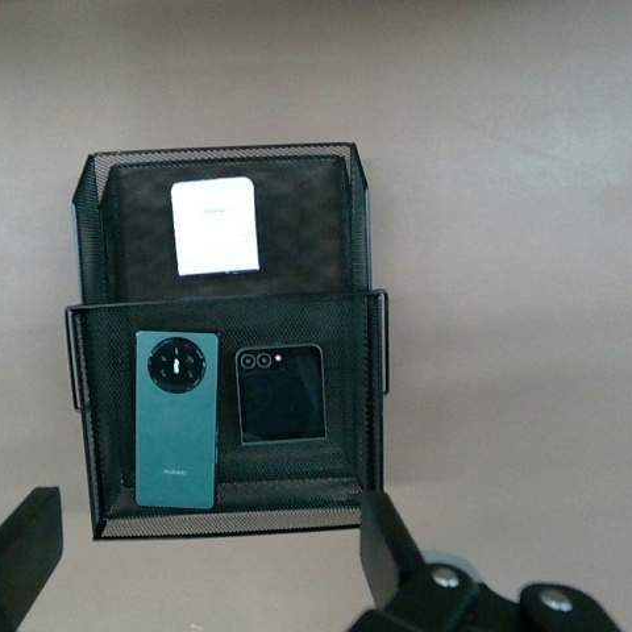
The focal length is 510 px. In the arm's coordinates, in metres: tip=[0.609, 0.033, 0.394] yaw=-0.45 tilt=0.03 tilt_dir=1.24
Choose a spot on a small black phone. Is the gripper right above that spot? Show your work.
Small black phone: pixel (281, 393)
Going straight down, the gripper lands at: (234, 362)
Gap right in the picture ≈ 0.038 m
Gap up in the picture ≈ -0.026 m
Picture right, in the arm's axes = (cos(yaw), sin(yaw)) = (cos(-0.45), sin(-0.45)) = (0.900, -0.435)
Picture up, in the arm's axes = (-sin(yaw), cos(yaw)) = (0.435, 0.900)
Move = gap right × picture right + gap up × picture up = 0.038 × (0.900, -0.435) + (-0.026) × (0.435, 0.900) = (0.023, -0.040) m
Target = tip + move = (0.609, 0.033) + (0.023, -0.040) = (0.632, -0.007) m
Length of the move = √(0.023² + (-0.040)²) = 0.046 m
Lined up (within 0.02 m)? 0.046 ≥ 0.02, so no
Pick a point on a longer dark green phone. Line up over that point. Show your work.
Longer dark green phone: pixel (178, 419)
Going straight down, the gripper lands at: (234, 362)
Gap right in the picture ≈ -0.049 m
Gap up in the picture ≈ -0.049 m
Picture right, in the arm's axes = (cos(yaw), sin(yaw)) = (cos(-0.45), sin(-0.45)) = (0.900, -0.435)
Picture up, in the arm's axes = (-sin(yaw), cos(yaw)) = (0.435, 0.900)
Move = gap right × picture right + gap up × picture up = -0.049 × (0.900, -0.435) + (-0.049) × (0.435, 0.900) = (-0.065, -0.023) m
Target = tip + move = (0.609, 0.033) + (-0.065, -0.023) = (0.544, 0.010) m
Length of the move = √((-0.065)² + (-0.023)²) = 0.069 m
Already lined up (within 0.02 m)? 0.069 ≥ 0.02, so no
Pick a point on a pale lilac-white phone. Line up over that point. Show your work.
Pale lilac-white phone: pixel (216, 227)
Going straight down, the gripper lands at: (234, 362)
Gap right in the picture ≈ -0.020 m
Gap up in the picture ≈ 0.122 m
Picture right, in the arm's axes = (cos(yaw), sin(yaw)) = (cos(-0.45), sin(-0.45)) = (0.900, -0.435)
Picture up, in the arm's axes = (-sin(yaw), cos(yaw)) = (0.435, 0.900)
Move = gap right × picture right + gap up × picture up = -0.020 × (0.900, -0.435) + 0.122 × (0.435, 0.900) = (0.035, 0.118) m
Target = tip + move = (0.609, 0.033) + (0.035, 0.118) = (0.644, 0.151) m
Length of the move = √(0.035² + 0.118²) = 0.123 m
Already lined up (within 0.02 m)? 0.123 ≥ 0.02, so no
